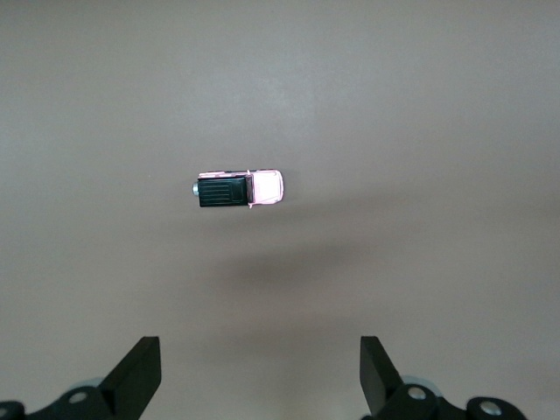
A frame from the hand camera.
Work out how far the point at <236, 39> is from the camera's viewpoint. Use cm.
49.2

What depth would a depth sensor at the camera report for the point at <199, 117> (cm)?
51.5

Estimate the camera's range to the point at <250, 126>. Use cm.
51.8

